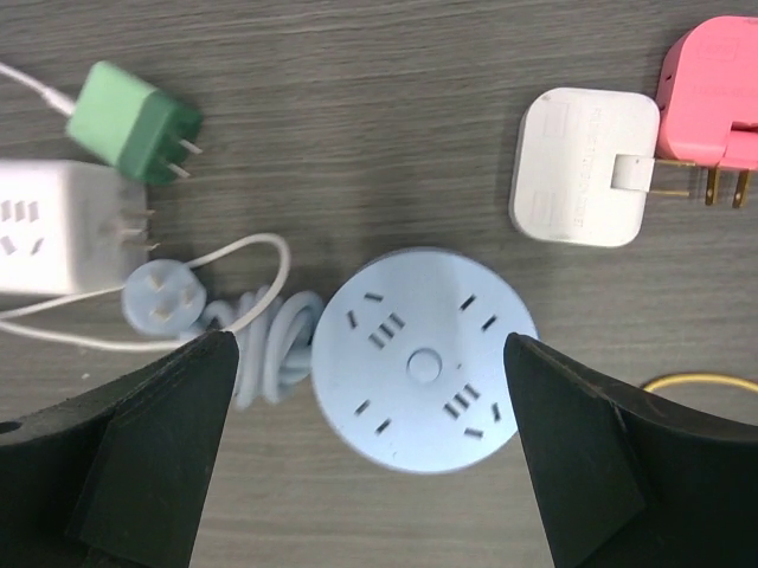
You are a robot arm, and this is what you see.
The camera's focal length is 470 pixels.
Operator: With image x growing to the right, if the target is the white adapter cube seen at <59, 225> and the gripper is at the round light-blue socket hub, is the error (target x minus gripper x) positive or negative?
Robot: negative
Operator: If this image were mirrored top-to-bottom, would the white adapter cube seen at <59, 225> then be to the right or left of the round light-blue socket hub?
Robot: left
